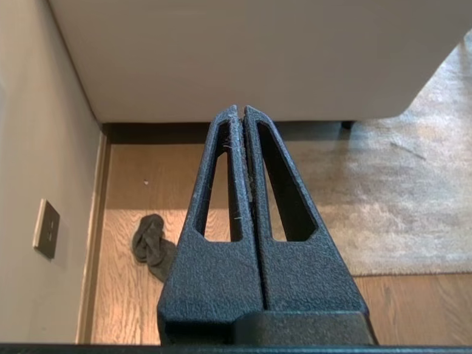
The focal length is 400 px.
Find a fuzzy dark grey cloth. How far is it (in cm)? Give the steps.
Pixel: (153, 249)
Edges: (135, 258), (169, 241)
Span in the image = sqrt((169 - 135)**2 + (258 - 241)**2) = 38 px
True span ~ 9.8 cm
Distance from the camera = focal length * true span / span in the image = 400 * 9.8 / 38 = 103.2 cm
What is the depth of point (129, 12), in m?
0.732
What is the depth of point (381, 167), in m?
1.189
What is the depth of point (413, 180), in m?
1.171
